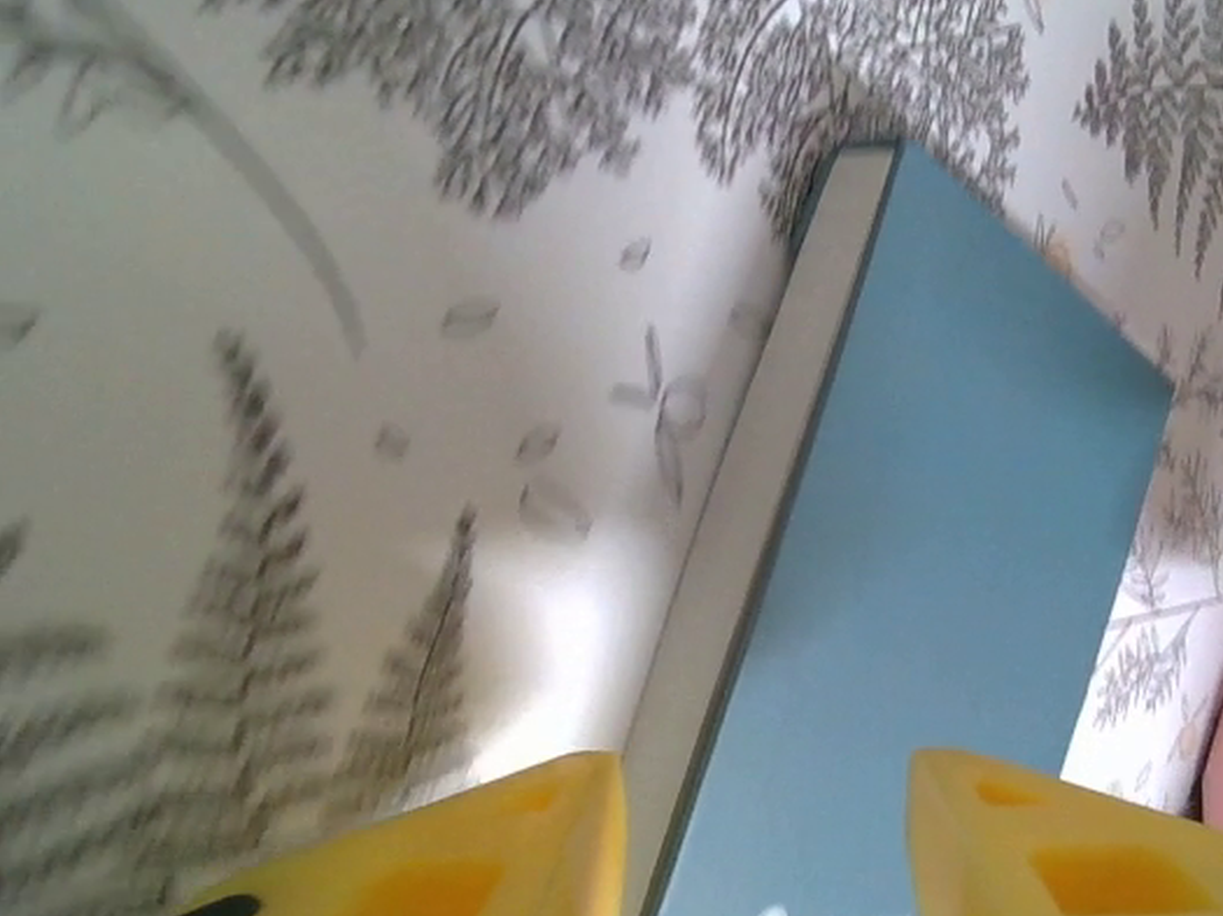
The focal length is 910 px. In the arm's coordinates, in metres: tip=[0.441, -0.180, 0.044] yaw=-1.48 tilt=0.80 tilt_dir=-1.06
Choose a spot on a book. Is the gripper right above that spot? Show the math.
Book: pixel (953, 600)
Where the gripper would land: (691, 749)
Offset right in the image ≈ 0.046 m
Offset up in the image ≈ 0.008 m
Image right, in the arm's axes = (cos(yaw), sin(yaw)) = (cos(-1.48), sin(-1.48)) = (0.091, -0.996)
Image up, in the arm's axes = (-sin(yaw), cos(yaw)) = (0.996, 0.091)
Move = offset right · image right + offset up · image up = 0.046 · (0.091, -0.996) + 0.008 · (0.996, 0.091) = (0.012, -0.045) m
New position = tip + move = (0.441, -0.180) + (0.012, -0.045) = (0.453, -0.225) m
Length of the move = √(0.012² + (-0.045)²) = 0.047 m
Lined up (within 0.02 m)? 0.047 ≥ 0.02, so no
